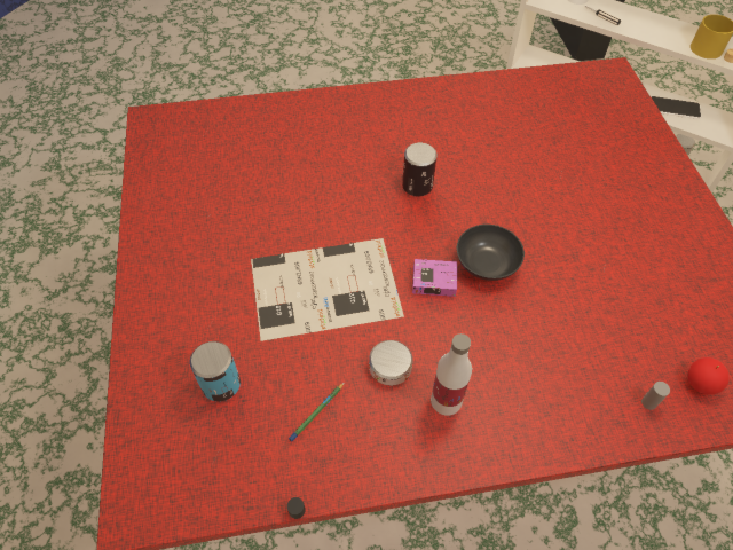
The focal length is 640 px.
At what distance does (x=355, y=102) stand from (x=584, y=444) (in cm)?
103.5

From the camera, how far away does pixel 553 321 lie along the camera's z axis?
1.318 meters

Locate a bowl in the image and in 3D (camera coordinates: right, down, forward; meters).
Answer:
(490,252), at (0.277, -0.050, 1.414)

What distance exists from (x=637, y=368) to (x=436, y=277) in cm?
43.7

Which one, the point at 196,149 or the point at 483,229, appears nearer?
the point at 483,229

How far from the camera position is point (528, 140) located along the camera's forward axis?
5.334ft

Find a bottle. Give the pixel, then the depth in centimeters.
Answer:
(452, 377), 107.9 centimeters

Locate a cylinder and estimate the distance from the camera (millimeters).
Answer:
(655,395), 1164 millimeters

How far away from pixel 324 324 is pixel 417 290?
0.208 meters

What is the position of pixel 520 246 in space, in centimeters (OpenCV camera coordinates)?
(33.4, -6.1, 137.6)

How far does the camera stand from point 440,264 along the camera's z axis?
1366mm

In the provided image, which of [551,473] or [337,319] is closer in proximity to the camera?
[551,473]

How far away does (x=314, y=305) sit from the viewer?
133.8 centimetres

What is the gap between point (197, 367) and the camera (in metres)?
1.134

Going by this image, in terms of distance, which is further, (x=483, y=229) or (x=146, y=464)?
(x=483, y=229)

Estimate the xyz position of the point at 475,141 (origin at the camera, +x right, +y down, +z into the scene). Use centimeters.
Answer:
(28.0, -34.1, 162.2)

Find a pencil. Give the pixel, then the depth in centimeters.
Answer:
[315,413], 119.1 centimeters

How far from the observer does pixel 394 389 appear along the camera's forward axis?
4.035 ft

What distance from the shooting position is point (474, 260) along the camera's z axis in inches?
55.17

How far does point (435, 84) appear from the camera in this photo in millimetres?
1751

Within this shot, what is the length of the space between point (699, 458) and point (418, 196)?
4.513 ft
